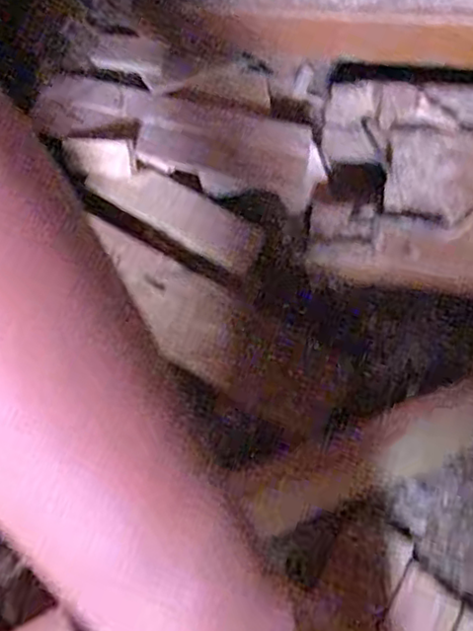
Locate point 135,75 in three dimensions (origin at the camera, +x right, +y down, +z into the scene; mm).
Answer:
(-74, -178, 454)

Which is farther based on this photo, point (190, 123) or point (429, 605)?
point (190, 123)

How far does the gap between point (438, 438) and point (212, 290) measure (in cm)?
15.7

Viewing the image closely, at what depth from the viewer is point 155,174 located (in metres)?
0.433

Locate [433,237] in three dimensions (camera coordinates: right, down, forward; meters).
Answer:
(0.114, -0.049, 0.380)

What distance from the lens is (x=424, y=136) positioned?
397mm

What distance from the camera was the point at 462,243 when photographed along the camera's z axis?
0.376 m

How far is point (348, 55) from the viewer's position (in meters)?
0.425

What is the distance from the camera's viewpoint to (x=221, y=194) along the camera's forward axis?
0.431 meters

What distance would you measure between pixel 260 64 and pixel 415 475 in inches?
11.45

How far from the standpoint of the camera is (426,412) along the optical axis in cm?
41.4

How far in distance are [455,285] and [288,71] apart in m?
0.197

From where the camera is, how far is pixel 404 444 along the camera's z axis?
410 millimetres

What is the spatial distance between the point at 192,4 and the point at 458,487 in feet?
1.151

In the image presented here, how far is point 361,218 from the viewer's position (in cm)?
39.9

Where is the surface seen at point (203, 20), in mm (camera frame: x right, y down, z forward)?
(-23, -216, 440)

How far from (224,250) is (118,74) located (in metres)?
0.159

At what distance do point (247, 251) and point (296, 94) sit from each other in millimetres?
133

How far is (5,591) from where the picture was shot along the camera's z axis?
1.277ft
